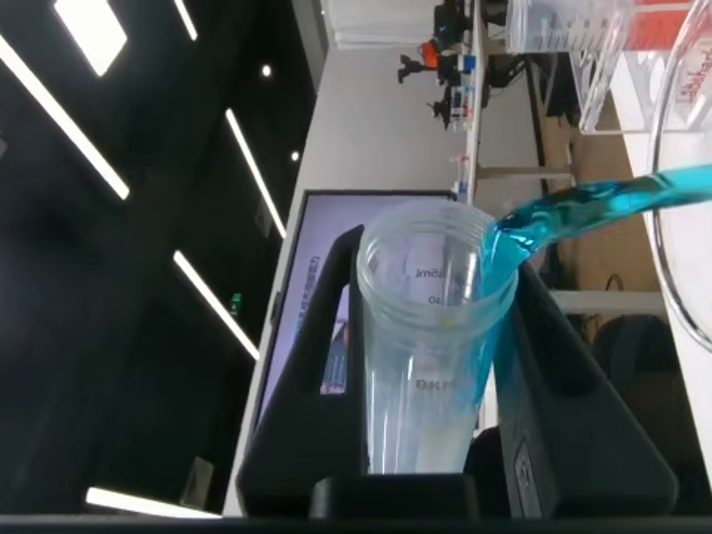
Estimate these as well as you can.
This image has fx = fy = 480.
Operator: Report the depth value at the point at (212, 279). Answer in centimetres. Round it. Number only.
Robot: 437
Operator: Need depth of the point at (287, 64) from the camera. Answer in centimetres. Round it. Number only.
Robot: 534
Operator: How far is the point at (668, 352) located from the point at (212, 279) in centimetres? Round it. Number only.
Robot: 398
Operator: Distance of the point at (378, 175) from the lens in centimetres? Round it. Number only.
Robot: 374
Operator: Give me the depth of the point at (226, 282). Answer in centimetres. Round it. Number only.
Robot: 449
Operator: Work out which of the point at (668, 352) and the point at (146, 448) is closer to the camera.
Robot: point at (668, 352)
